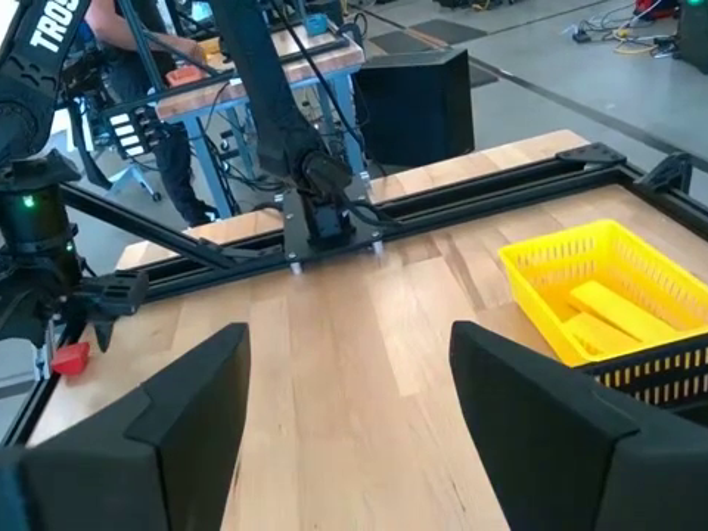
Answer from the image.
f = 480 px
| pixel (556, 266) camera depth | 47.1 cm |
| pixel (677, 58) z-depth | 325.4 cm |
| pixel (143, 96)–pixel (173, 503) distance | 197.6 cm |
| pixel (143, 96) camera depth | 174.3 cm |
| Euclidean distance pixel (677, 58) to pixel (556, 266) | 363.8 cm |
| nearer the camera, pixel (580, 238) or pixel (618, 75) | pixel (580, 238) |
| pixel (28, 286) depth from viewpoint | 40.7 cm |
